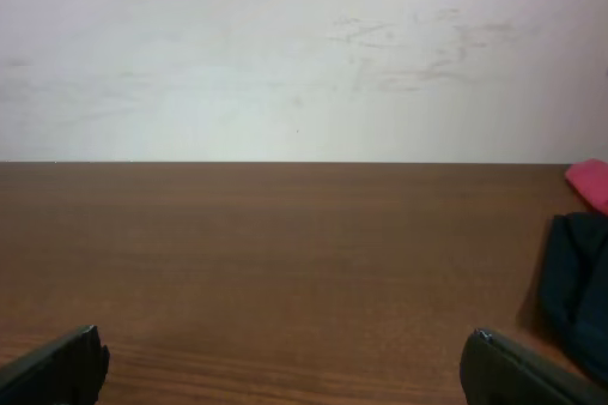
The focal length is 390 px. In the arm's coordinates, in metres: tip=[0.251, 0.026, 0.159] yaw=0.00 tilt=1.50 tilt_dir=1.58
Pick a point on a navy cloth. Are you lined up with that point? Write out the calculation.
Navy cloth: pixel (603, 284)
Where the gripper would land if lowered straight down: below the picture
Offset right in the picture ≈ 0.249 m
Offset up in the picture ≈ 0.177 m
Picture right, in the arm's axes = (cos(yaw), sin(yaw)) = (cos(0.00), sin(0.00)) = (1.000, 0.000)
Picture up, in the arm's axes = (-sin(yaw), cos(yaw)) = (0.000, 1.000)
Move = offset right × picture right + offset up × picture up = 0.249 × (1.000, 0.000) + 0.177 × (0.000, 1.000) = (0.249, 0.177) m
Target = tip + move = (0.251, 0.026) + (0.249, 0.177) = (0.500, 0.203) m
Distance to move = √(0.249² + 0.177²) = 0.305 m
Lined up (within 0.02 m)? 0.305 ≥ 0.02, so no
